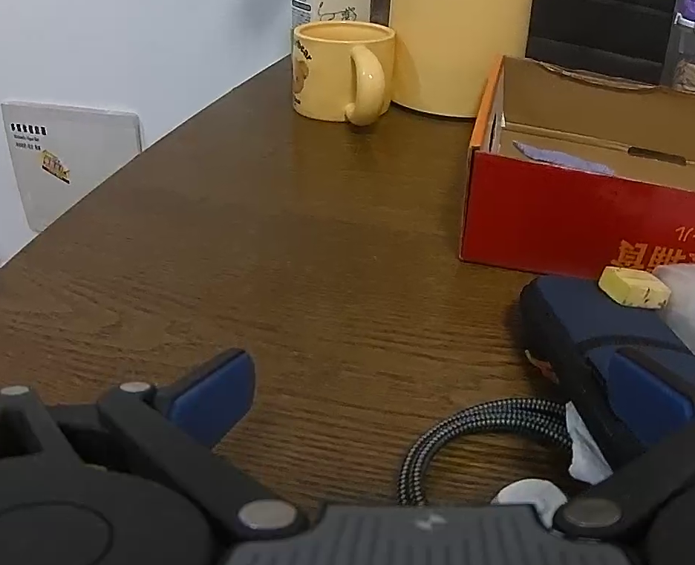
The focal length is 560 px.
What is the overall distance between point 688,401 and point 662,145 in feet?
1.434

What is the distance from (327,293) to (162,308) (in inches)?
3.50

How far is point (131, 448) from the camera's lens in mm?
85

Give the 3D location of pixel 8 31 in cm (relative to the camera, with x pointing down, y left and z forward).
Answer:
(-48.7, 73.9, 92.1)

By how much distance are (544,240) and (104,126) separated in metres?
0.932

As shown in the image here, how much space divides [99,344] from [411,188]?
0.237 meters

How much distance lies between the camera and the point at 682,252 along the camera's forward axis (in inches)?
10.47

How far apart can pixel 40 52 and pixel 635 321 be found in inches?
44.61

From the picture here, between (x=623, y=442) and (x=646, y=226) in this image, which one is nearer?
(x=623, y=442)

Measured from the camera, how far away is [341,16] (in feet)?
1.843

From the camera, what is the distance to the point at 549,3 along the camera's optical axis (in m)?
0.537

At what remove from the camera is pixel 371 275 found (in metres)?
0.309

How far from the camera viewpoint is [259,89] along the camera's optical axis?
56.5 cm

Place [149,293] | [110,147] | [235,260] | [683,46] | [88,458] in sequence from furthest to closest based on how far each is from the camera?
[110,147]
[683,46]
[235,260]
[149,293]
[88,458]

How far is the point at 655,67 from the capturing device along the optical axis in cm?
52.9

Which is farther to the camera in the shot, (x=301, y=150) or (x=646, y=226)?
(x=301, y=150)

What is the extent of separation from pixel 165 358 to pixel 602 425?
0.193m

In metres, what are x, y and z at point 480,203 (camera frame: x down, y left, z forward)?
(-0.042, -0.071, 0.288)

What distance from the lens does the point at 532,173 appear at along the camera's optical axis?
0.877ft

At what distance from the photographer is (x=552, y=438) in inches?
8.21

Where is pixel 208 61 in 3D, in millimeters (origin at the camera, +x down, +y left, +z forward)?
(-349, 236, 831)

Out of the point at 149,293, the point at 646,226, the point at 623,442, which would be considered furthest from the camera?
the point at 149,293

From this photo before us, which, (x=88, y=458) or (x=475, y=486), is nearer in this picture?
(x=88, y=458)
